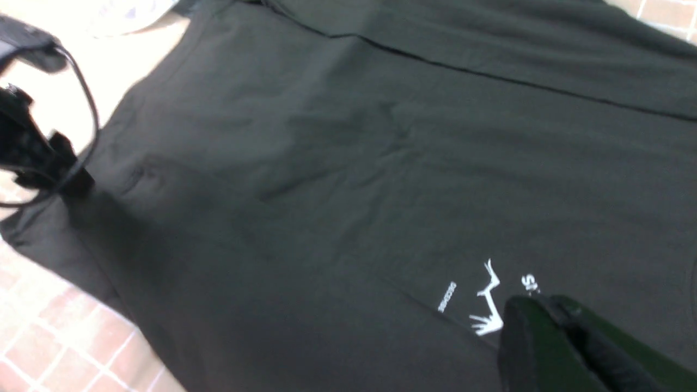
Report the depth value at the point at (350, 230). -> 42.5 cm
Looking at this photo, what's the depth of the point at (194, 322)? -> 41.1 cm
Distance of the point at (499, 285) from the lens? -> 37.7 cm
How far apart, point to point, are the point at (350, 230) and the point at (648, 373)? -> 34.3 cm
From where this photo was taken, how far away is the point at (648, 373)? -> 8.6 cm
